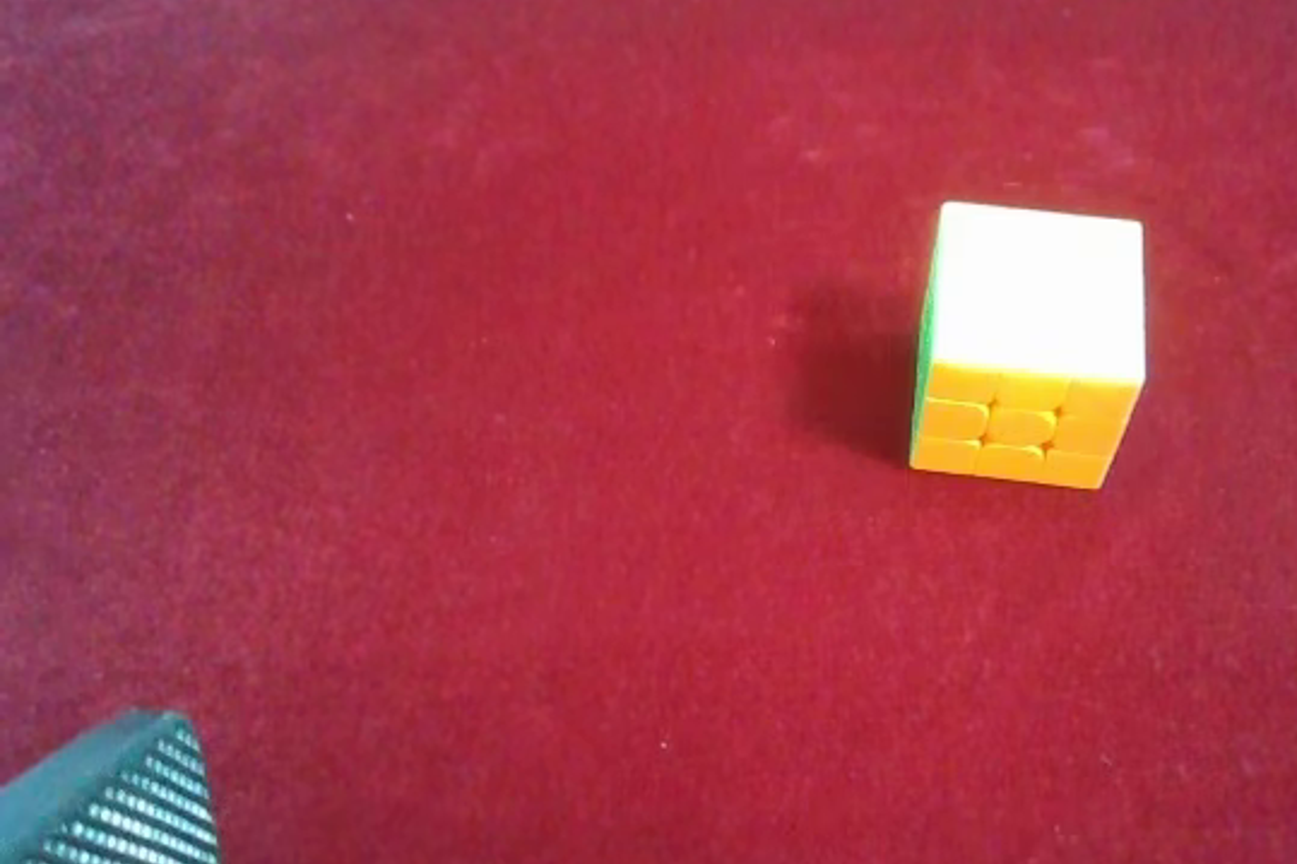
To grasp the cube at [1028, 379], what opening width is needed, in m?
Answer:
Approx. 0.057 m
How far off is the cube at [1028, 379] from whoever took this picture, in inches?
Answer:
Approx. 15.1 in
